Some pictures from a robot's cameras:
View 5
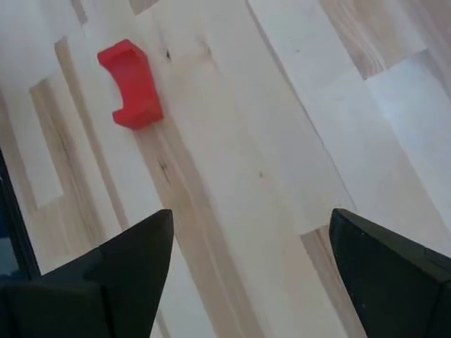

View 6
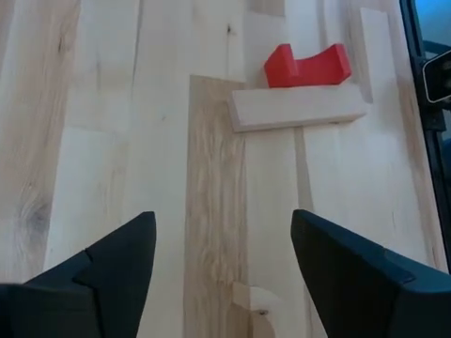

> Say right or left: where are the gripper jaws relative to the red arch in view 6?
left
